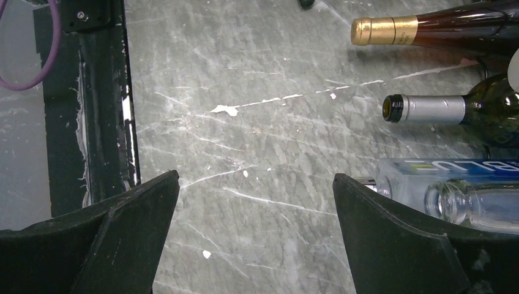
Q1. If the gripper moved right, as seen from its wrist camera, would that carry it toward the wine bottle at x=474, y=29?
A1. Yes.

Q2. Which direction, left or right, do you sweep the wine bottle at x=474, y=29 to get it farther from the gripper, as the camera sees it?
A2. Right.

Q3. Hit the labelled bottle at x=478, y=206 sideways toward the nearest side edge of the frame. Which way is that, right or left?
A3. Right.

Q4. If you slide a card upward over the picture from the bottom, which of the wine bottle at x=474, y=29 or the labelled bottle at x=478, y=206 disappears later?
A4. The wine bottle.

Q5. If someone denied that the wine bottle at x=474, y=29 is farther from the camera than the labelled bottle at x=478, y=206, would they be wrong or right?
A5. Wrong.

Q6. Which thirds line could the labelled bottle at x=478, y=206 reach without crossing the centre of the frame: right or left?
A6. Right.

